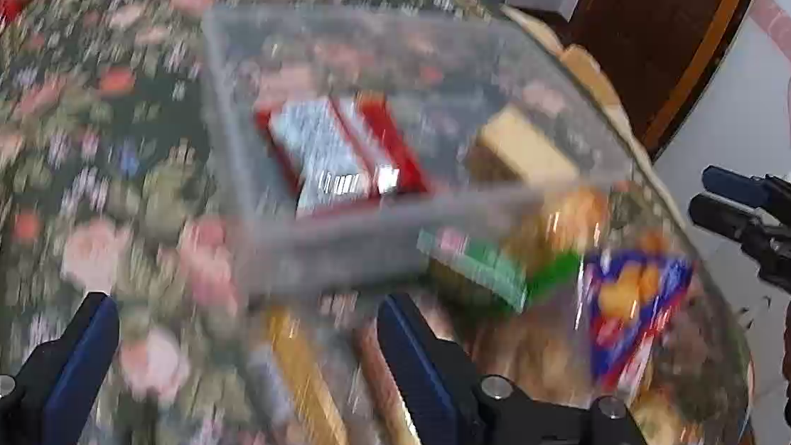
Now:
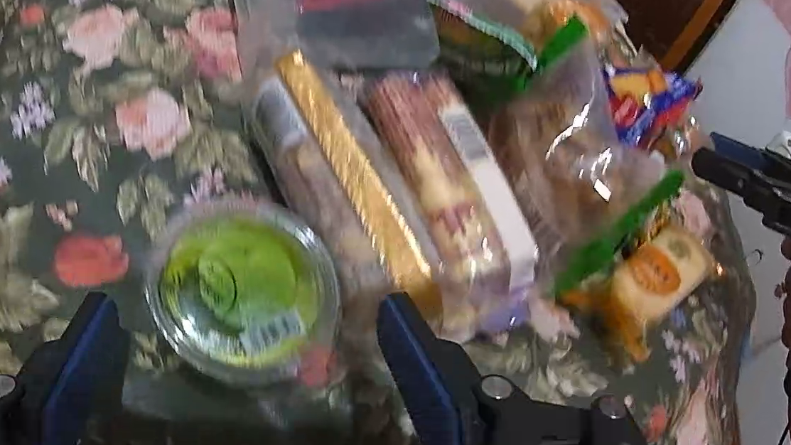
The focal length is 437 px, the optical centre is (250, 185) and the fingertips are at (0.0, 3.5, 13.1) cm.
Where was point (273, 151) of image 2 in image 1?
[265, 409]
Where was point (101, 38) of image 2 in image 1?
[97, 262]
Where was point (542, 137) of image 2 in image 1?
[521, 373]
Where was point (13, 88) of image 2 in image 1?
[20, 320]
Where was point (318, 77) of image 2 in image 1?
[306, 342]
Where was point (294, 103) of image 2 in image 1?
[283, 378]
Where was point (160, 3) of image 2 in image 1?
[152, 215]
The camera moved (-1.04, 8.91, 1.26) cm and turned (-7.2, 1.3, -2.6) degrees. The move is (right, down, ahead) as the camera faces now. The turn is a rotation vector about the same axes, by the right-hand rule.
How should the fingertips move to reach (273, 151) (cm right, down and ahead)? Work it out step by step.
Same point in image 1: (265, 409)
Lens distortion: too large to triangulate
Depth ~ 17.0 cm
Right of the camera = (x - centre x) * depth / focal length = (273 - 250) * 17.0 / 437 = 0.9 cm
Down from the camera = (y - centre y) * depth / focal length = (151 - 185) * 17.0 / 437 = -1.3 cm
Offset = (right, down, depth) - fingertips = (0.9, -1.3, 17.0) - (0.0, 3.5, 13.1) = (0.9, -4.8, 3.9) cm
If I closed now, would that point be between the fingertips? no
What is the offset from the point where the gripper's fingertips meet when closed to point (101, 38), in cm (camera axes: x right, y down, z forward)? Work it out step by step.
Same point in image 1: (97, 262)
Lens distortion: too large to triangulate
Depth ~ 21.6 cm
Right of the camera ~ -8.0 cm
Down from the camera ~ -7.9 cm
Offset = (right, down, depth) - fingertips = (-8.0, -7.9, 21.6) - (0.0, 3.5, 13.1) = (-8.0, -11.4, 8.5) cm
If I closed now, would that point be between the fingertips? no
